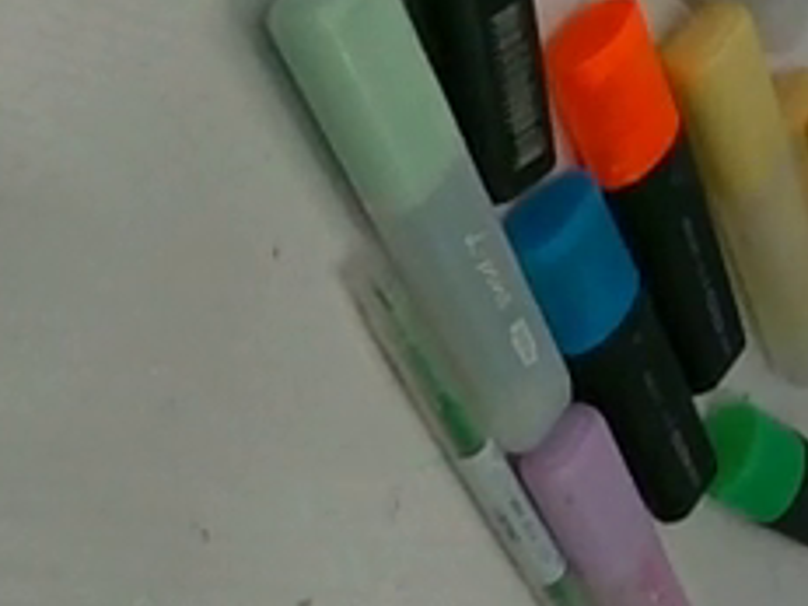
Between the purple cap at pixel (582, 488) and the orange cap at pixel (606, 75), the distance is 89 millimeters.
The physical width of the orange cap at pixel (606, 75) comes out to 23 millimeters.
The blue cap at pixel (568, 239) appears at a camera distance of 282 millimeters.
Based on the photo, the length of the orange cap at pixel (606, 75) is estimated at 38 millimeters.
The picture puts the orange cap at pixel (606, 75) at a depth of 281 millimeters.
